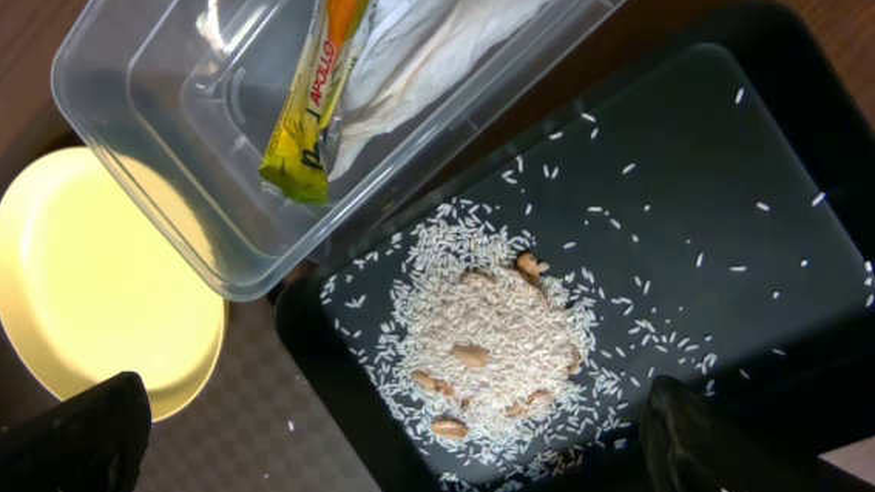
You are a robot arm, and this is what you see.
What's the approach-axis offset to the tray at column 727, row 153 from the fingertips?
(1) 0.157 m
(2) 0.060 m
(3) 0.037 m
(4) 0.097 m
1
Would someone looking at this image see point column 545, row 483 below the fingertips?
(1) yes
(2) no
1
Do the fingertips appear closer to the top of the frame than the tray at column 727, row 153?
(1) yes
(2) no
2
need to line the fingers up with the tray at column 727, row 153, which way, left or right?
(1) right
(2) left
1
